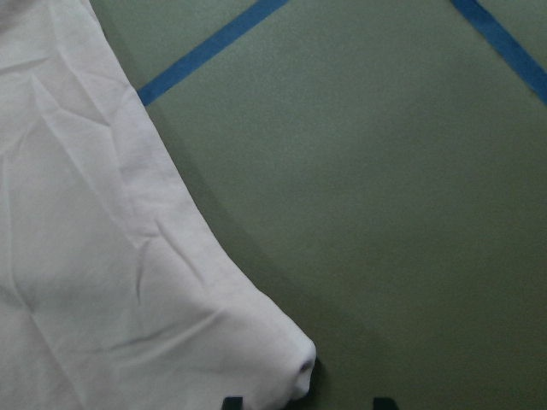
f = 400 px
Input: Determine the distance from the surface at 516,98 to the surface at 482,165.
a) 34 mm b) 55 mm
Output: a) 34 mm
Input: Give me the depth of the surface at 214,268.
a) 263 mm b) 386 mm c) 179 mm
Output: c) 179 mm
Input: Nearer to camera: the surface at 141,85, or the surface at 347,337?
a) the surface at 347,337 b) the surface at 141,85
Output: a) the surface at 347,337
